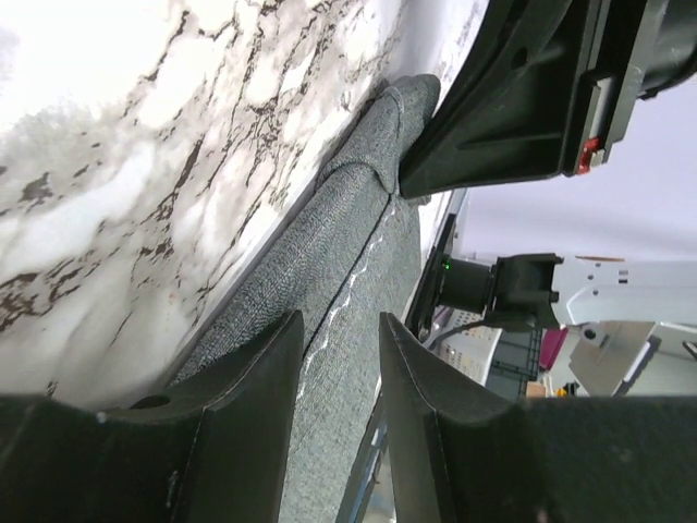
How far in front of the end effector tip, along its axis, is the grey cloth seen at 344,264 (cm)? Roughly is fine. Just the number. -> 3
